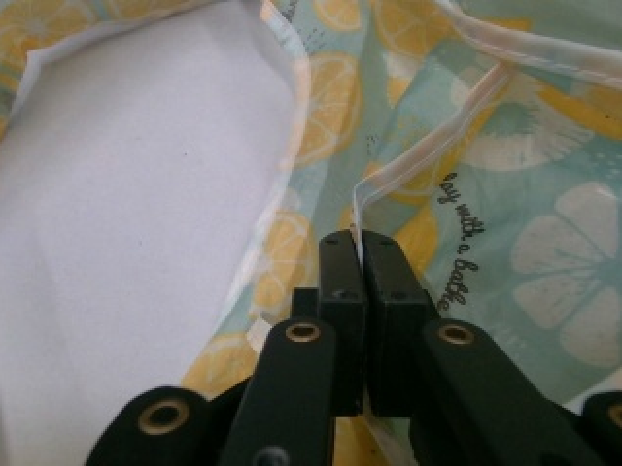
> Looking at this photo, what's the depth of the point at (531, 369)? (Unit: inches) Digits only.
4.0
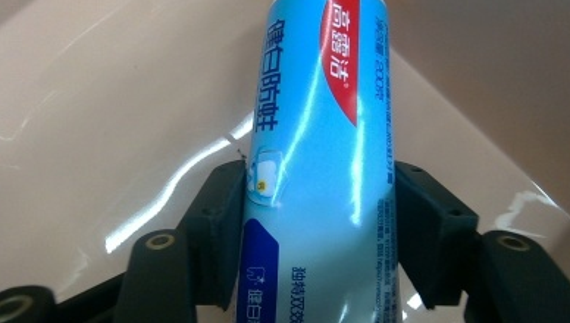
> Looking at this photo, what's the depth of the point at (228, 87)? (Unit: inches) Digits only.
5.0
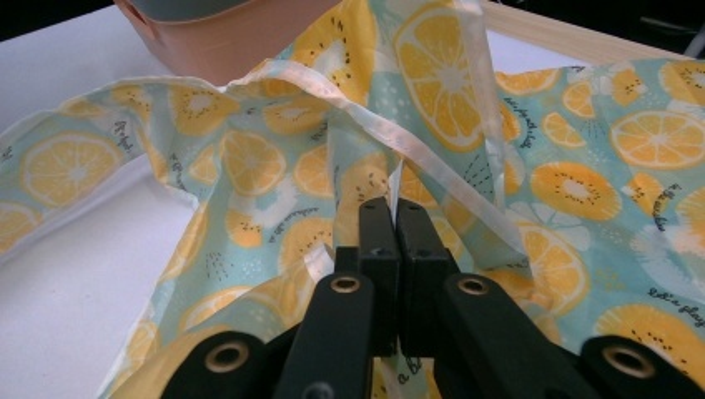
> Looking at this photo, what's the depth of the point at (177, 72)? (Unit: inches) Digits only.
12.4
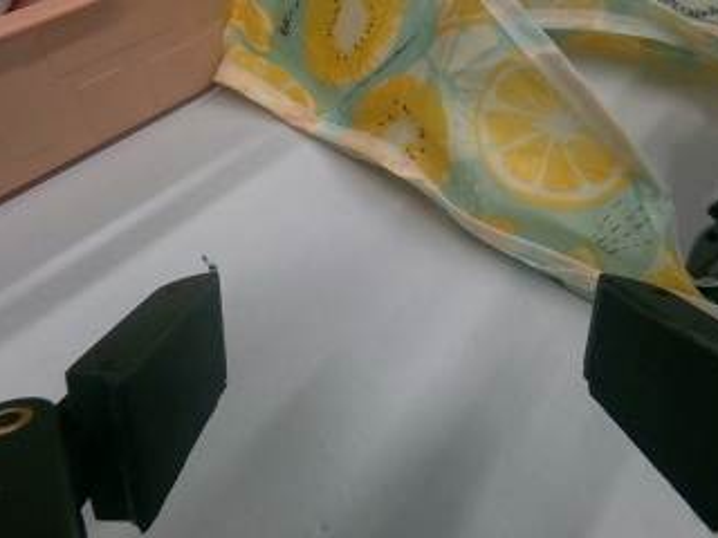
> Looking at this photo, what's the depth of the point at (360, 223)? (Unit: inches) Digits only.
6.5
